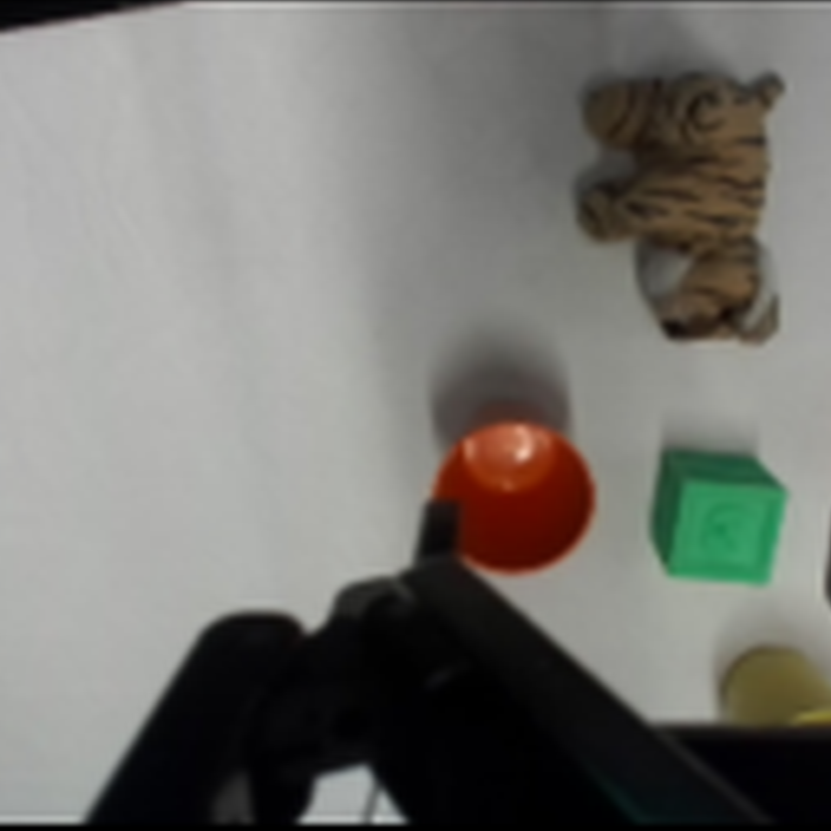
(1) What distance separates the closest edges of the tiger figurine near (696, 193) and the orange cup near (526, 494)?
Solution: 7.4cm
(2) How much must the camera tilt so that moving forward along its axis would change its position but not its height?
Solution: 74 degrees
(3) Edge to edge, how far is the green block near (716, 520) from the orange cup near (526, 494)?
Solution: 4.6cm
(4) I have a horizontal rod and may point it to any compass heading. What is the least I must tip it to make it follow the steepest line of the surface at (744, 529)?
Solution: 1 degree
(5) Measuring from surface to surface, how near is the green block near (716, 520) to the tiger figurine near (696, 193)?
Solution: 6.8cm
